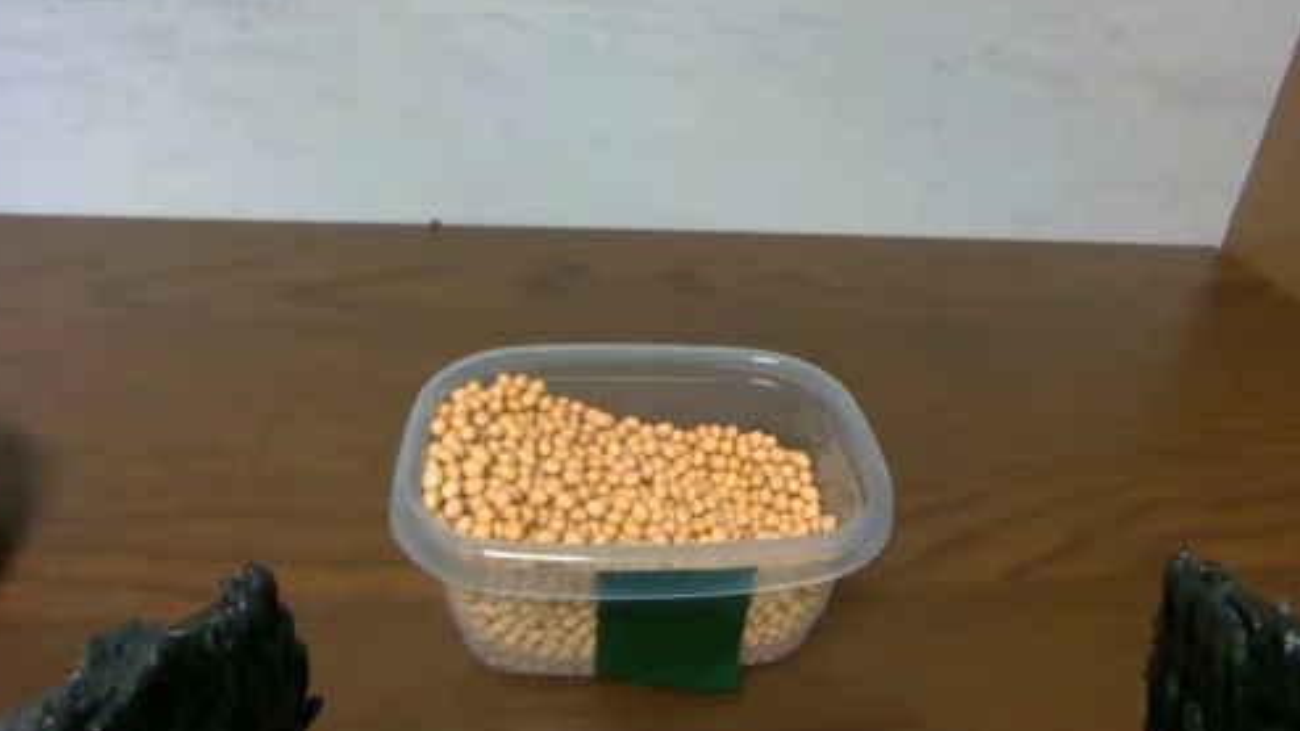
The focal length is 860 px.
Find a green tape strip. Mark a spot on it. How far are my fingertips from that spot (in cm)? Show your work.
Where the fingertips would meet: at (706, 669), depth ~ 9.5 cm
Green tape strip: at (667, 637), depth ~ 26.7 cm
Forward = object depth - fingertip depth = 26.7 - 9.5 = 17.2 cm
Right of the fingertips ~ -1.3 cm
Down from the fingertips ~ 5.3 cm
Straight-line distance = sqrt(forward**2 + right**2 + down**2) = sqrt(17.2**2 + (-1.3)**2 + 5.3**2) = 18.0 cm
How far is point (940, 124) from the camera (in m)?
0.616
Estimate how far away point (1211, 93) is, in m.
0.640
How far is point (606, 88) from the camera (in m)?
0.562
